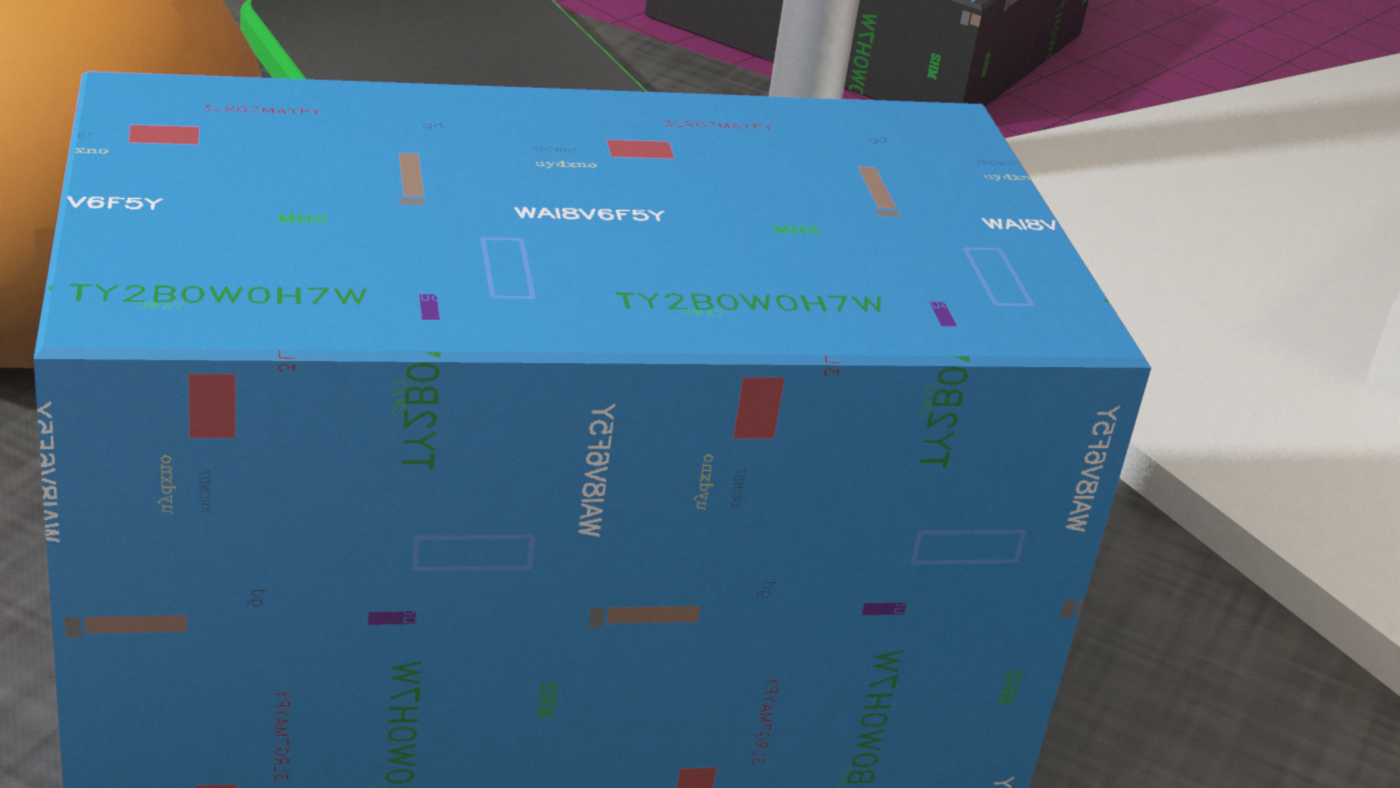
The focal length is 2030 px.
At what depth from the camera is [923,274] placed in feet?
0.78

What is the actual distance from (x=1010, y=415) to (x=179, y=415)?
3.55 inches

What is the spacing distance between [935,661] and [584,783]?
4.5 cm

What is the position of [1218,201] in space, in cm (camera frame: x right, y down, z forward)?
(10.5, -3.9, 41.3)

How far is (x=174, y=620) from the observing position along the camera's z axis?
224mm

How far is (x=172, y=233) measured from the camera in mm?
224

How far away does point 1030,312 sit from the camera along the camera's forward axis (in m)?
0.23

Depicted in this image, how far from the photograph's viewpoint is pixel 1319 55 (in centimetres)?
50.8

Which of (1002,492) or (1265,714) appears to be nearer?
(1002,492)

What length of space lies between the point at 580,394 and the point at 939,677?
6.4 centimetres

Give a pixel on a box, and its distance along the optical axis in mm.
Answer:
(563, 439), 219 mm

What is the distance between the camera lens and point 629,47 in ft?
1.50

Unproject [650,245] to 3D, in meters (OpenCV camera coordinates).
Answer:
(-0.006, -0.017, 0.235)

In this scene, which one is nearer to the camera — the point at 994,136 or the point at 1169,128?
the point at 994,136

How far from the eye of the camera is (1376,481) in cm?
33.4

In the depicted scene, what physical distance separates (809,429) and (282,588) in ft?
0.20

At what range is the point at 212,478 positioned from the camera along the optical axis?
0.21 meters

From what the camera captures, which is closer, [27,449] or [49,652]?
[49,652]
